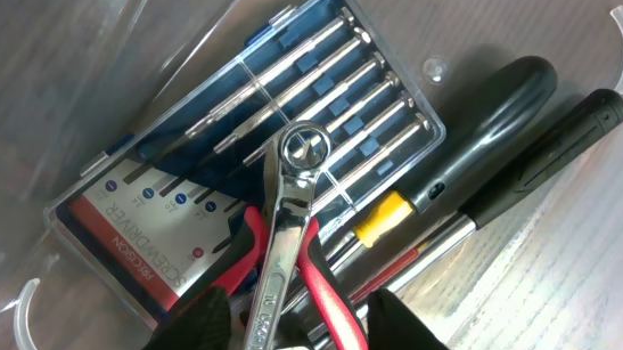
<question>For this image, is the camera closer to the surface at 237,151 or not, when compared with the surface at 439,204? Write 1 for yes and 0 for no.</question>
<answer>1</answer>
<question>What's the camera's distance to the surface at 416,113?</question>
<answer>approximately 0.144 metres</answer>
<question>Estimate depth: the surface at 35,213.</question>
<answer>approximately 0.138 metres</answer>
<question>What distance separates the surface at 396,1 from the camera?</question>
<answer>approximately 0.154 metres</answer>
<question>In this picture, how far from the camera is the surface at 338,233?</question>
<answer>approximately 0.146 metres</answer>
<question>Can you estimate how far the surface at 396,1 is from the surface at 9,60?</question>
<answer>approximately 0.153 metres</answer>
